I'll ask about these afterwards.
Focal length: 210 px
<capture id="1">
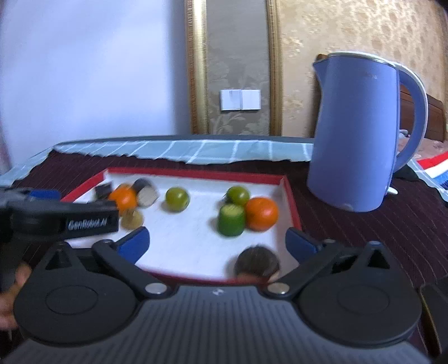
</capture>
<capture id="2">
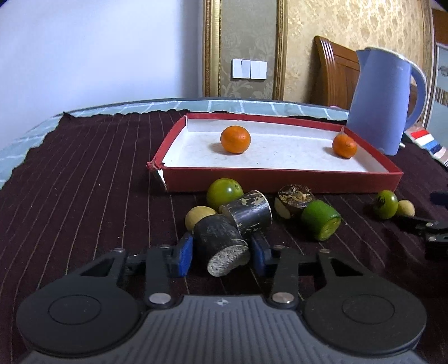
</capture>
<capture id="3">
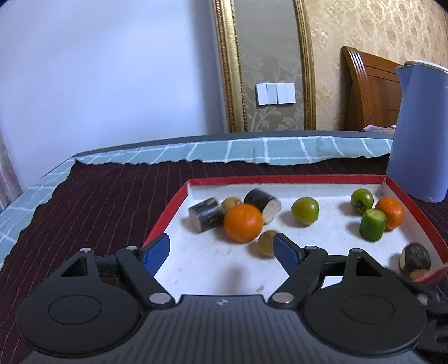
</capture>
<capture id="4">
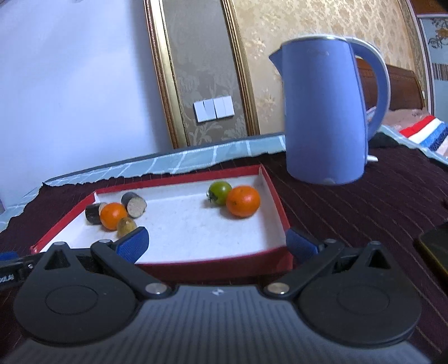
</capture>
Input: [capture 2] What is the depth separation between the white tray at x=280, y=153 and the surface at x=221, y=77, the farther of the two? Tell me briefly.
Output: That's about 53.4 cm.
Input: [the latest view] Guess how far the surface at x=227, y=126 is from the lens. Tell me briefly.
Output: Close to 94.6 cm.
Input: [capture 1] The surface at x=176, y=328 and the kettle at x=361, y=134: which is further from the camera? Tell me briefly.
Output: My answer is the kettle at x=361, y=134.
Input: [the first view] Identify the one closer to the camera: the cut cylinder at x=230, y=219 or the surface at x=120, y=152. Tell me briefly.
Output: Pretty sure it's the cut cylinder at x=230, y=219.
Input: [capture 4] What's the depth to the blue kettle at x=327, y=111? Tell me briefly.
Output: 26.1 cm from the camera.
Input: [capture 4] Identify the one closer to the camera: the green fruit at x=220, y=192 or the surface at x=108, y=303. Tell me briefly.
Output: The surface at x=108, y=303, by the look of it.
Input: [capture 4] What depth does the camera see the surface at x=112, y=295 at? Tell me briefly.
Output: About 4.9 cm from the camera.
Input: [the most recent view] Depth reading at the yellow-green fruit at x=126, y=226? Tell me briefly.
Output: I'd say 24.8 cm.
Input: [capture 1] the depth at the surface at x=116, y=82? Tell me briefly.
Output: It's roughly 84.4 cm from the lens.
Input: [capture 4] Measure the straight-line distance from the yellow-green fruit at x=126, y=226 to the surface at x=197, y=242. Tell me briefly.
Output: Just about 9.7 cm.
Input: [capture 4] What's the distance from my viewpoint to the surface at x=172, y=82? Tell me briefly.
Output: Approximately 81.2 cm.
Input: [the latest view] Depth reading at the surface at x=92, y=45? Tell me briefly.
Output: Close to 75.0 cm.
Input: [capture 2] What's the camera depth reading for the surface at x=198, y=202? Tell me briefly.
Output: Around 21.2 cm.
